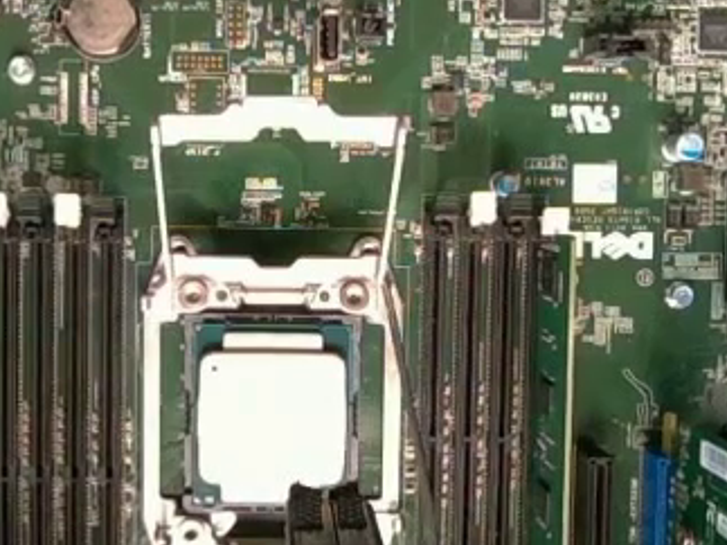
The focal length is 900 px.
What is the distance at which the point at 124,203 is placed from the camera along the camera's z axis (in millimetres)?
258

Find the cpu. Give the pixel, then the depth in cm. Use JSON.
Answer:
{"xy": [275, 420], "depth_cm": 26.0}

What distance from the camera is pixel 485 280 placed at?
0.271 meters

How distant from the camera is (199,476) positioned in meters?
0.263

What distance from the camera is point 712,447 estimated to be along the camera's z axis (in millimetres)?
248

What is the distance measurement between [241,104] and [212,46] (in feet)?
0.073

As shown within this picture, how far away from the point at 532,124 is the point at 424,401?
0.089m

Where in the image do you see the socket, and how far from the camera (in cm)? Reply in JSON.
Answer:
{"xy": [271, 305], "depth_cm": 26.1}

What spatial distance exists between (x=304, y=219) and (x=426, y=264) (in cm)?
3.8

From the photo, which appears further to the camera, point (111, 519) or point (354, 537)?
point (111, 519)

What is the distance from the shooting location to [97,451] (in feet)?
0.858

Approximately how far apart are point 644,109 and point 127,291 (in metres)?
0.164

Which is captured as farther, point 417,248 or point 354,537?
point 417,248

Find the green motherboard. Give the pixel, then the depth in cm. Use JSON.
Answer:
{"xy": [230, 41], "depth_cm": 25.7}

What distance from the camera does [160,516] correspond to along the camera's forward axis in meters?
0.266

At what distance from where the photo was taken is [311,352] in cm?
26.1

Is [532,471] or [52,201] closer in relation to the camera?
[52,201]

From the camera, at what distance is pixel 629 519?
0.285 meters

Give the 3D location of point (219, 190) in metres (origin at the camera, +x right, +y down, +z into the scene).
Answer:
(-0.043, -0.024, 0.261)

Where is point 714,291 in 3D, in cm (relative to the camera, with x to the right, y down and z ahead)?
(10.5, 0.5, 28.1)
